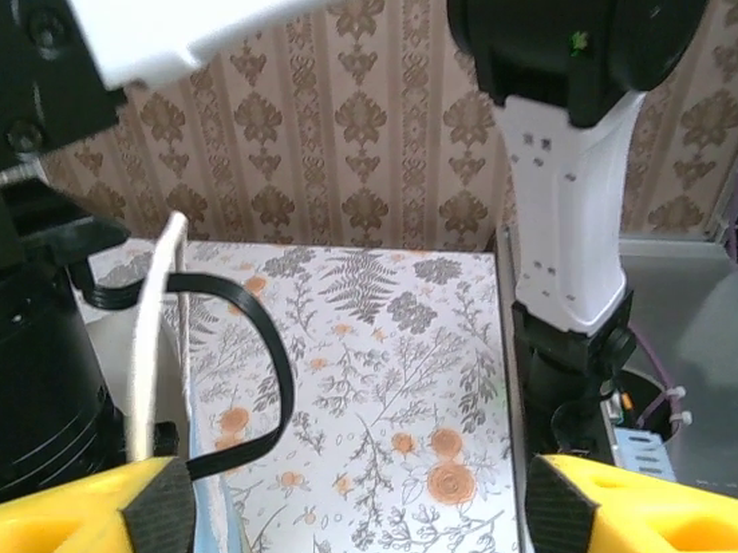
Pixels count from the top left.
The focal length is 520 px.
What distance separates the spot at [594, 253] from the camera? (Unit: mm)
328 mm
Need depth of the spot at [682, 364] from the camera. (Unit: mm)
542 mm
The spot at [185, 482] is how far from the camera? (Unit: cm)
8.8 cm
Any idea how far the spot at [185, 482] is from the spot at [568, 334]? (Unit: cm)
34.8 cm
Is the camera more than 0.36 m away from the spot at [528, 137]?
nope
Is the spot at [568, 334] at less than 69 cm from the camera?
yep
